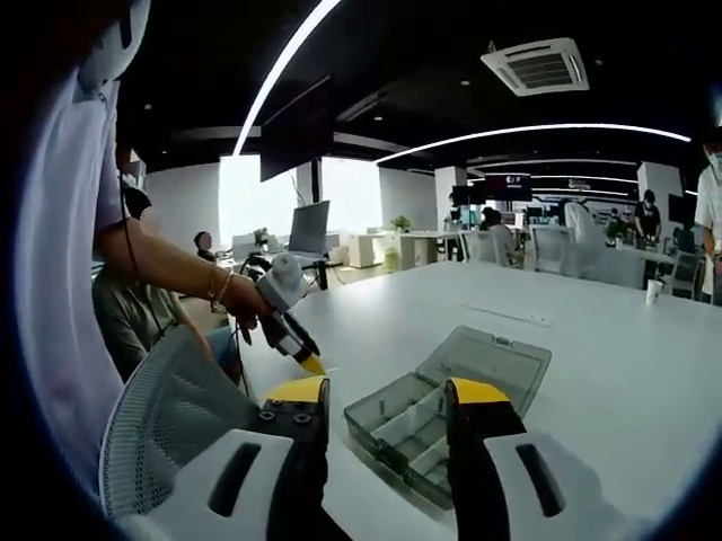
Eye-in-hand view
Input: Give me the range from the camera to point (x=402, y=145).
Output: 462cm
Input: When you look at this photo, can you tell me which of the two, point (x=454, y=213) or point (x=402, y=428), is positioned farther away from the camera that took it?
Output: Point (x=454, y=213)
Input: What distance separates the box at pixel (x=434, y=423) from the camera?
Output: 26cm
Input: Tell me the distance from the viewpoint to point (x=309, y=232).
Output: 102cm
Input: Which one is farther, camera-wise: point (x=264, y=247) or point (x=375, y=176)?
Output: Point (x=375, y=176)
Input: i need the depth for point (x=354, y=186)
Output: 527cm
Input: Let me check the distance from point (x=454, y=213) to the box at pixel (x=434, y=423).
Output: 456cm
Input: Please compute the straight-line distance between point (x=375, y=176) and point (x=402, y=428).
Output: 590cm
